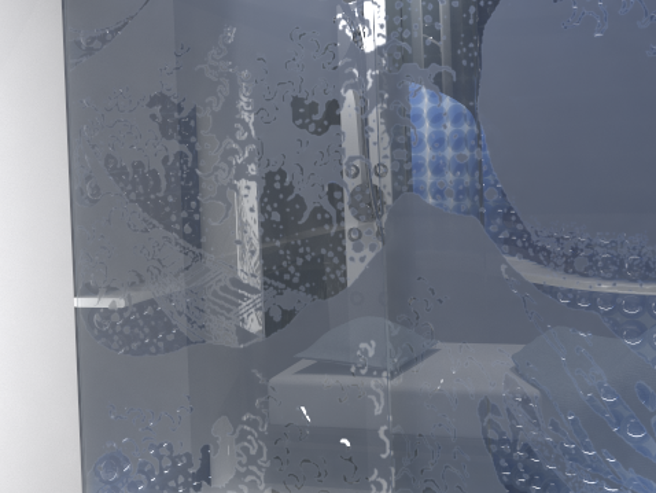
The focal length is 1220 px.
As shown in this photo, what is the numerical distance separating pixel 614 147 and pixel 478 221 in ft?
1.38

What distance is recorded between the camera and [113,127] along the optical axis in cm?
381

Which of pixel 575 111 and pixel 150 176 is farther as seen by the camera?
pixel 150 176

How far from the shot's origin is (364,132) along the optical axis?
358cm

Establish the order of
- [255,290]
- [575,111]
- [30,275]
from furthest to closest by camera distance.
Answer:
[30,275] > [255,290] > [575,111]

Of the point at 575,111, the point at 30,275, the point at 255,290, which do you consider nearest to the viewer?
the point at 575,111

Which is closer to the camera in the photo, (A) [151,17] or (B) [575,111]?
(B) [575,111]

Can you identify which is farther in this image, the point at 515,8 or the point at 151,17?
the point at 151,17

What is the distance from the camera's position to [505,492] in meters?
3.55

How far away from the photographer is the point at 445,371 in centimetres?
356

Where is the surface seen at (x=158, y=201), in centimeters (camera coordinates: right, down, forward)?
(-53, -14, 379)

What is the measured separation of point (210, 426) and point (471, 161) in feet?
3.79

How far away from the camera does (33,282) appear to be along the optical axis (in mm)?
3967

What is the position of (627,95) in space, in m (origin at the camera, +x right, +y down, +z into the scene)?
(0.81, -0.41, 3.34)

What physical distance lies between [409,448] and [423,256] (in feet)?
1.84

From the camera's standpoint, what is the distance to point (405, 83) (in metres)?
3.50

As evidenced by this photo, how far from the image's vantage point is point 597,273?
341 cm

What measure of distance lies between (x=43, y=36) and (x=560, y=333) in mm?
1858

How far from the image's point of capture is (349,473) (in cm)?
370

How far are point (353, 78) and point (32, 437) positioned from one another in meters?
1.61

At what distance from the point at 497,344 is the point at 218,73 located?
115 cm

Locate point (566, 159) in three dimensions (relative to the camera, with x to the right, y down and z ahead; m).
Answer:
(0.65, -0.24, 3.40)

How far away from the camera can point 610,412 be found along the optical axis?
3.44 meters
